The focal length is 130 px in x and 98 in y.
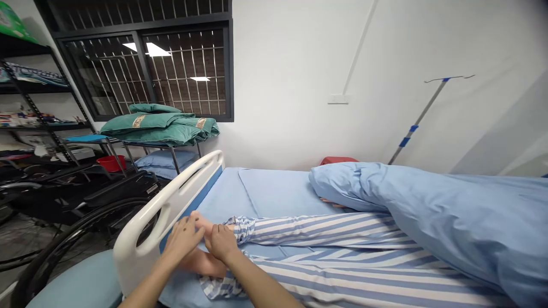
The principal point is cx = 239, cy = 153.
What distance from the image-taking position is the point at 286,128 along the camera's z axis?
1218 millimetres

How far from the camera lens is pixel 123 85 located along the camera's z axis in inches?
61.57

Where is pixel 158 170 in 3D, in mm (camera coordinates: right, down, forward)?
(-895, 249, 1468)

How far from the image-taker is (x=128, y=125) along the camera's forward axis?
3.646ft

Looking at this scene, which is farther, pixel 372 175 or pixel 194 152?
pixel 194 152

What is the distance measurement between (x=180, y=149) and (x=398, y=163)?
101.74 inches

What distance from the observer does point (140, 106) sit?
1056mm

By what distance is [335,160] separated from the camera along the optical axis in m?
1.338

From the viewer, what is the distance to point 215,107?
155.8cm

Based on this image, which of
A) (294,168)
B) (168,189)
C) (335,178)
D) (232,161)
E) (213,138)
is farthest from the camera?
(213,138)

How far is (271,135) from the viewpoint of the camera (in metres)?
1.261

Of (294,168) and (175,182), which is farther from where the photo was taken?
(294,168)

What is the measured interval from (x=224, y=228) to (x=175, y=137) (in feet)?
2.642

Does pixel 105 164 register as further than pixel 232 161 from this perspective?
Yes

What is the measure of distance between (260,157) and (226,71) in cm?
107.3

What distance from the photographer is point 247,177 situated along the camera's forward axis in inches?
39.46

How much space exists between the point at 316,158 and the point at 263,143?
22.24 inches

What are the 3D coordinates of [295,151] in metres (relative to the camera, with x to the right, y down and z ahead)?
(0.535, -0.024, 1.279)

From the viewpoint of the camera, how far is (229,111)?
4.428 feet

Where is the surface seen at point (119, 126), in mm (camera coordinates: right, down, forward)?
(-1020, -299, 1125)

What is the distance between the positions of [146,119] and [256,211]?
1.197m

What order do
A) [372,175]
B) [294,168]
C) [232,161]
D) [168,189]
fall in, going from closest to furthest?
[168,189] → [372,175] → [294,168] → [232,161]

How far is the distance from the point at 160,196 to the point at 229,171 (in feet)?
2.226
